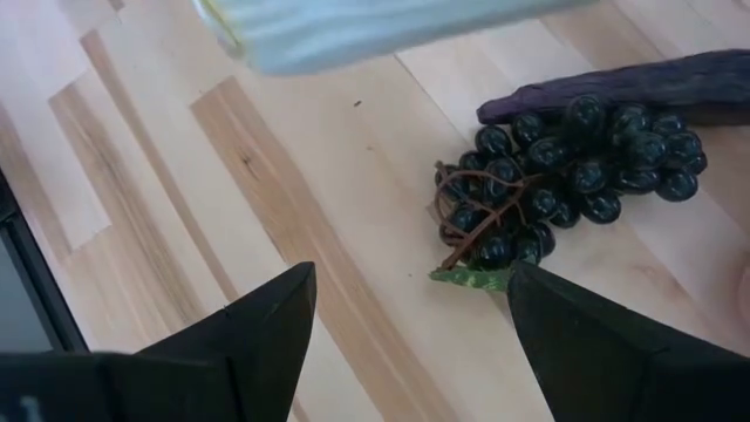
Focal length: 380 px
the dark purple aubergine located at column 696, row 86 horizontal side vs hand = Right
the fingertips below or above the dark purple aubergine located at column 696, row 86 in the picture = Below
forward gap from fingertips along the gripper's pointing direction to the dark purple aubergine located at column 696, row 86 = 10cm
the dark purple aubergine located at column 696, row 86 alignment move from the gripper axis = Right by 15cm, then up by 5cm
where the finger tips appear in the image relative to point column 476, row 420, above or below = Above
